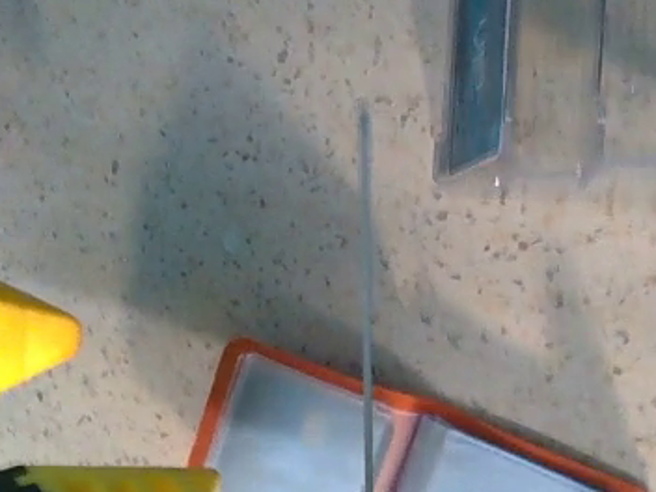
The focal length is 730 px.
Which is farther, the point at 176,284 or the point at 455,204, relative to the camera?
the point at 176,284

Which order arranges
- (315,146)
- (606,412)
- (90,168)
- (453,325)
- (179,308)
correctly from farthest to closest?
(90,168), (179,308), (315,146), (453,325), (606,412)

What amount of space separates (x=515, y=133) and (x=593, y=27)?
0.04m

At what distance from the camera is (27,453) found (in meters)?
0.32

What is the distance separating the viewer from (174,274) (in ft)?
0.95

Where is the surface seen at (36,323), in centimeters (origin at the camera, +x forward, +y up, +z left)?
(25.6, -2.7, 10.1)

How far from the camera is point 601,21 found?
227 mm

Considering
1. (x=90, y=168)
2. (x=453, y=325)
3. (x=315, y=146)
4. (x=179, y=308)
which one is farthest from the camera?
(x=90, y=168)

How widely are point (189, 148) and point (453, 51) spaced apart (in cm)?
11.0

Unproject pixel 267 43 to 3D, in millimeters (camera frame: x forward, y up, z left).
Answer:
(278, 75, 22)

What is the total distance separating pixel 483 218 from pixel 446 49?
0.193 ft

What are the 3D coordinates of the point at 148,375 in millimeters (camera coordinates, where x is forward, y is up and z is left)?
(294, -52, 72)

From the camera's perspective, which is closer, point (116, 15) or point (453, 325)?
point (453, 325)

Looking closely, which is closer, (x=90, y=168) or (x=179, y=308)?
(x=179, y=308)

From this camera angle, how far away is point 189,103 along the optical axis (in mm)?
291

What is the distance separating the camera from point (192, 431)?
0.28m

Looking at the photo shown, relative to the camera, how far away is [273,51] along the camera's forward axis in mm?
276

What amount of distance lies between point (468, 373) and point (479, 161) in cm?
7.5

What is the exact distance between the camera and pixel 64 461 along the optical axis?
1.020 feet

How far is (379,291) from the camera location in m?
0.25

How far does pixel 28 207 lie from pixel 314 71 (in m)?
0.14

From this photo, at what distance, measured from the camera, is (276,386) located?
255 millimetres

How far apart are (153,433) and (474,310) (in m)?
0.14
